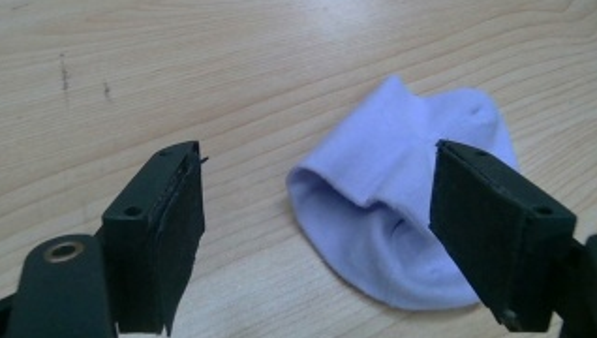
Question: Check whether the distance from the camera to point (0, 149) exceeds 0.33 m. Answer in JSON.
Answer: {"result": false}

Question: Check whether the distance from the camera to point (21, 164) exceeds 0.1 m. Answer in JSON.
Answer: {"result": true}

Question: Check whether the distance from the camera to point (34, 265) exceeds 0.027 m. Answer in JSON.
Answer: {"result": true}

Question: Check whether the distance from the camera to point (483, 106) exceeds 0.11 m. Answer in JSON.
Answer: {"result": true}

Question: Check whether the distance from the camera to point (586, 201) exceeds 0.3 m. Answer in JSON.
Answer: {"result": false}

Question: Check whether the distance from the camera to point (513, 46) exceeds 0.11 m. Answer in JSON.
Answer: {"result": true}

